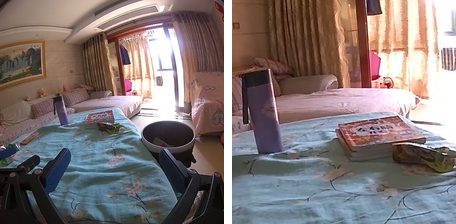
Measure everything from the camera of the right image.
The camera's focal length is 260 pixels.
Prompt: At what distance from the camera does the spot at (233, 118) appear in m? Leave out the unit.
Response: 1.79

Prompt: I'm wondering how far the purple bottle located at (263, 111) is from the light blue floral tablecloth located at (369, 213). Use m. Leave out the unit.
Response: 0.34

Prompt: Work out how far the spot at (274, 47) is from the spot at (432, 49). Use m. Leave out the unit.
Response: 2.16

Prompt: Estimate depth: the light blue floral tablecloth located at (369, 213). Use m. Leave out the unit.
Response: 0.32

